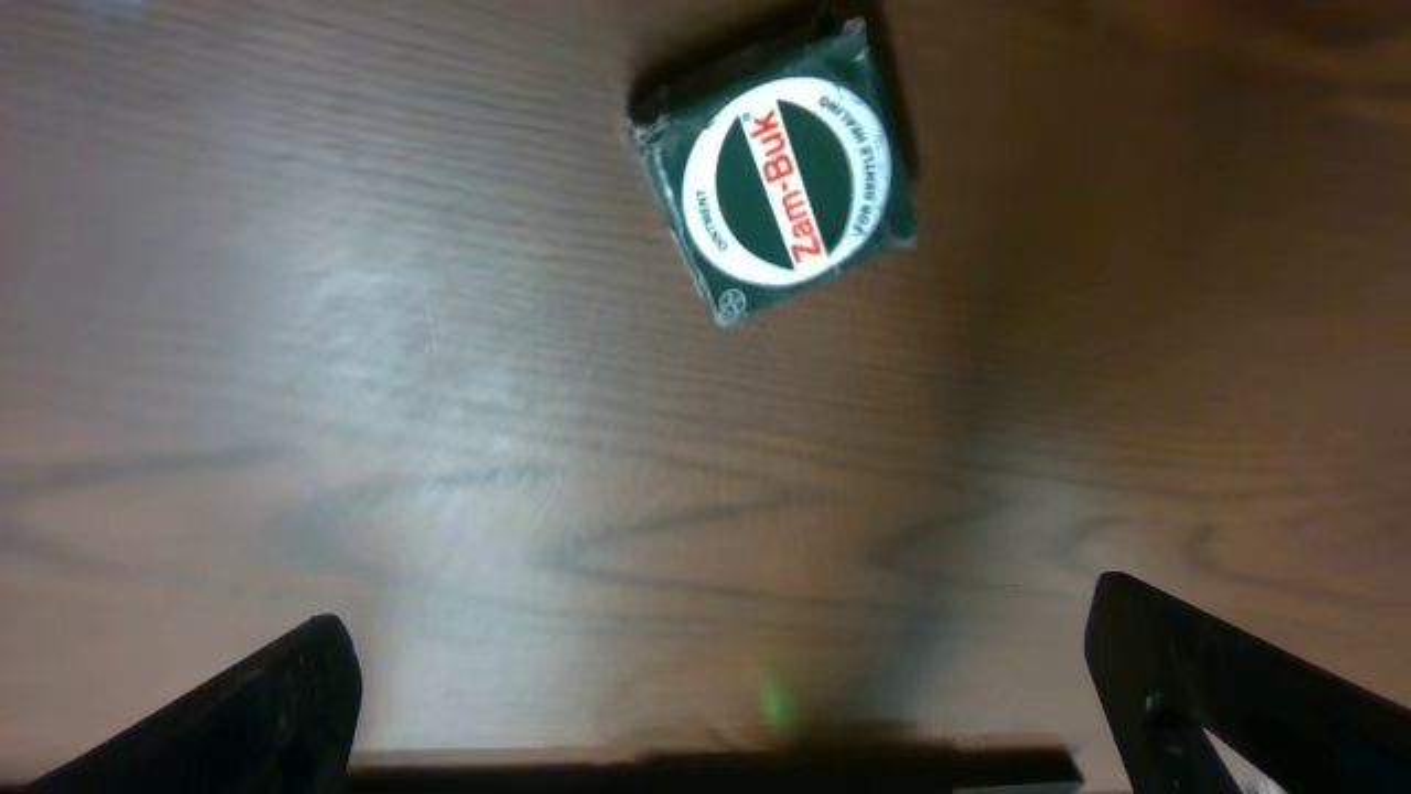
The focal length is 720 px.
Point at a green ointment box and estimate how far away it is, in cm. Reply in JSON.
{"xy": [766, 133], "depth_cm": 17.9}
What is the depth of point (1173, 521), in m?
0.34
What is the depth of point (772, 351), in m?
0.25
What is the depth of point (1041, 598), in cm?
35.9
